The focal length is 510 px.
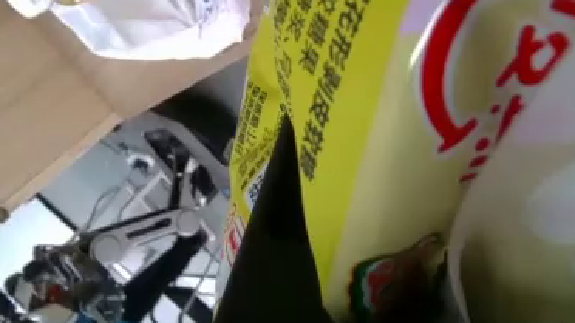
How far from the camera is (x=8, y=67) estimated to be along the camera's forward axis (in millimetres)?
850

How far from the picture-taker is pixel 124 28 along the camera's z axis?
1.956 feet

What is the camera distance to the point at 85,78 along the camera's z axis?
3.019 ft

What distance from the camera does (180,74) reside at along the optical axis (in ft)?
2.415

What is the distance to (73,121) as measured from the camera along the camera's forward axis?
906mm

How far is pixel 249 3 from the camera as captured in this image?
52.6 centimetres
